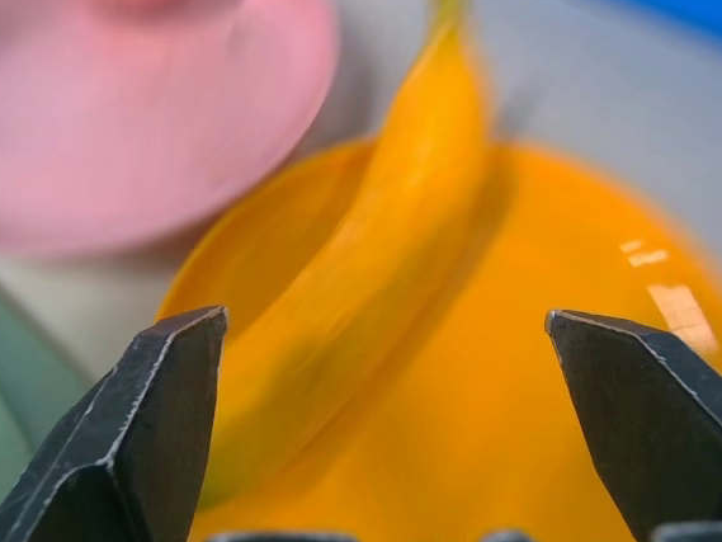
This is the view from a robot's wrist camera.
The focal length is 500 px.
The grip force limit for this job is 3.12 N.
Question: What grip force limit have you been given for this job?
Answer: The grip force limit for this job is 3.12 N.

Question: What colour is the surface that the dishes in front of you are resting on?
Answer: They are resting on a pale grey or whitish surface.

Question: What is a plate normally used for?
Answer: A plate is normally used for holding or serving food.

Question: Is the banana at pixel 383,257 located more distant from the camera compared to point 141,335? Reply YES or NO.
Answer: YES

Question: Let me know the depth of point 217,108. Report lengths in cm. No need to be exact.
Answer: Approximately 22 centimetres.

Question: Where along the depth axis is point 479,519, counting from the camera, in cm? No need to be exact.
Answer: 16 centimetres, roughly.

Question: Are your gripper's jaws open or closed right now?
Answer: My gripper's jaws are open, with a gap between them.

